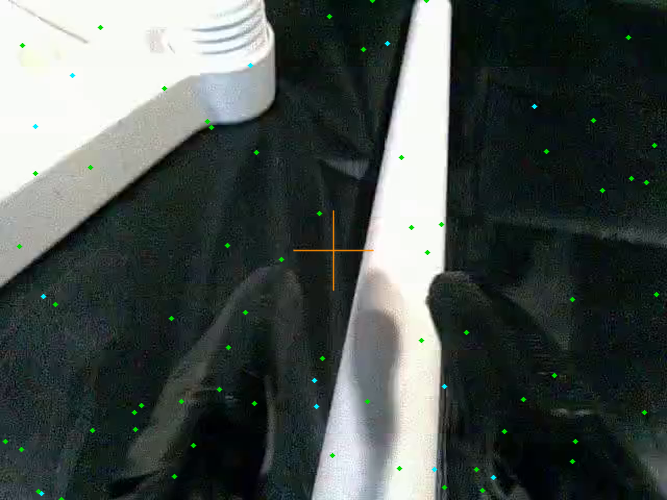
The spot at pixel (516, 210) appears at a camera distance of 21.3 centimetres.
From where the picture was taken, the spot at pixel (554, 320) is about 17.8 centimetres away.
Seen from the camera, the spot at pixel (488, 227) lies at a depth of 20.6 centimetres.
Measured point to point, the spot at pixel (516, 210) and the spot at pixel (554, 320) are 6.2 centimetres apart.
